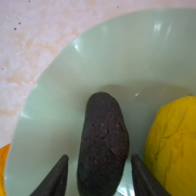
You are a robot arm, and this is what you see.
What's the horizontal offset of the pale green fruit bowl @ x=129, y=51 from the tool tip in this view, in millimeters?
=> 27 millimeters to the right
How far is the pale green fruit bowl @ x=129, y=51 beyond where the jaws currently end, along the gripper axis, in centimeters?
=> approx. 3.7 centimeters
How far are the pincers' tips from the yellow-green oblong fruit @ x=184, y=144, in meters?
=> approx. 0.067 meters
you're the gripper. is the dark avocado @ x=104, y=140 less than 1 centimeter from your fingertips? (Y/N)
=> N
